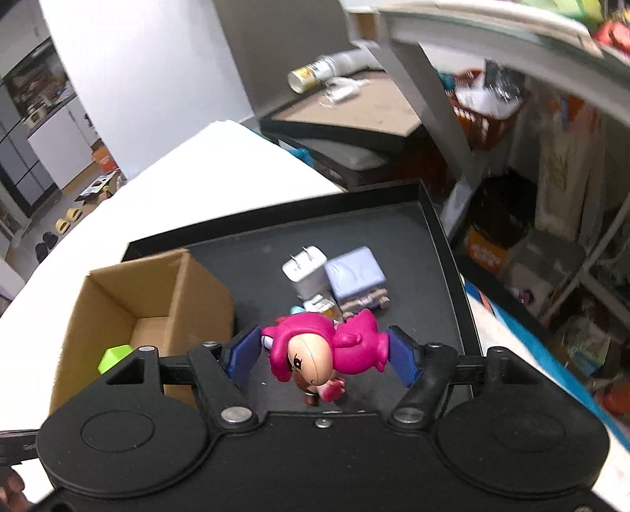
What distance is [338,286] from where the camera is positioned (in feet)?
0.81

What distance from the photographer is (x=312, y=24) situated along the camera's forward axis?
2.171ft

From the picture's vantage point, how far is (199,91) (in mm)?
1309

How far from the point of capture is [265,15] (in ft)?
1.93

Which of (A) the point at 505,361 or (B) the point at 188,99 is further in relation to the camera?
(B) the point at 188,99

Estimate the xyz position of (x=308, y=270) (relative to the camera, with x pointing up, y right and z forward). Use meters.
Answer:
(-0.009, -0.014, 0.262)

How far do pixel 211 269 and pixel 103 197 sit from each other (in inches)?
55.47

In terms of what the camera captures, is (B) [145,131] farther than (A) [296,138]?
Yes

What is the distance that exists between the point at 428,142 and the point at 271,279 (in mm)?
348

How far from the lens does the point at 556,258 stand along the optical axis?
25.84 inches

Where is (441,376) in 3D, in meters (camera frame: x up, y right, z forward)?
(-0.033, 0.033, 0.073)

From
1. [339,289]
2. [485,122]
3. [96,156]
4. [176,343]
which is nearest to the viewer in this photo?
[176,343]

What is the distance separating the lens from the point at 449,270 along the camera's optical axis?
26.3 cm

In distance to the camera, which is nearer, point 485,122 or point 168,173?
point 485,122

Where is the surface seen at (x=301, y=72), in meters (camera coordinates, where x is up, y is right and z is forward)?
(0.501, -0.060, 0.661)

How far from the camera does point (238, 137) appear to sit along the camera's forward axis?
56.2cm

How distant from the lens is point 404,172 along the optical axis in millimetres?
510

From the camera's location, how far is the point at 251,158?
49.7 cm

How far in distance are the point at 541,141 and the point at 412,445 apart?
0.58 meters

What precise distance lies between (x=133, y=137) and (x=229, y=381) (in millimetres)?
1676

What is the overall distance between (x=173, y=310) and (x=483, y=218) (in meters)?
0.63

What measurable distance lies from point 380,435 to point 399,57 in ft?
1.04

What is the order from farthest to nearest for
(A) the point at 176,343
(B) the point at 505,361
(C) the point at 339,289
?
(C) the point at 339,289 > (A) the point at 176,343 > (B) the point at 505,361
